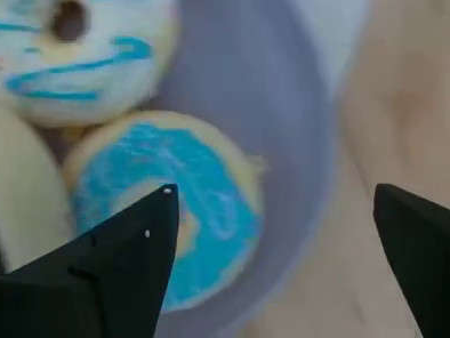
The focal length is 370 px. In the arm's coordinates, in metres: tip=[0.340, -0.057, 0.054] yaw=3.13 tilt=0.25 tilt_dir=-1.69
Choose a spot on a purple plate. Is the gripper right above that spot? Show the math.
Purple plate: at (304, 121)
Where the gripper would land: (263, 167)
Error right in the image: about 0.017 m
Error up in the image: about 0.019 m
Image right, in the arm's axes = (cos(yaw), sin(yaw)) = (cos(3.13), sin(3.13)) = (-1.000, 0.012)
Image up, in the arm's axes = (-sin(yaw), cos(yaw)) = (-0.012, -1.000)
Move = error right * image right + error up * image up = 0.017 * (-1.000, 0.012) + 0.019 * (-0.012, -1.000) = (-0.017, -0.019) m
New position = tip + move = (0.340, -0.057) + (-0.017, -0.019) = (0.323, -0.076) m
Distance to move = sqrt((-0.017)^2 + (-0.019)^2) = 0.025 m
Lined up (within 0.02 m)? 0.025 >= 0.02, so no
